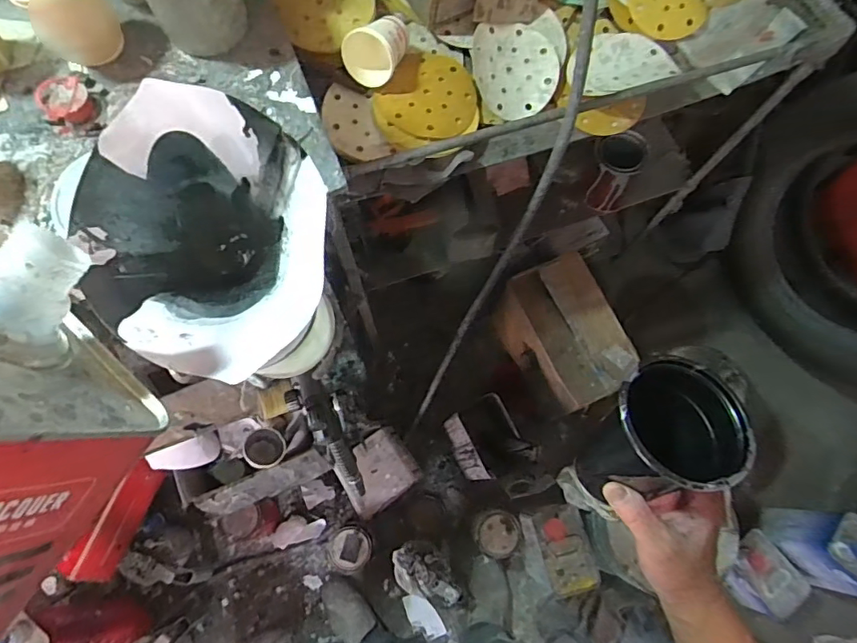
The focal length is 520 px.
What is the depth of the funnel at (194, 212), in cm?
25.7
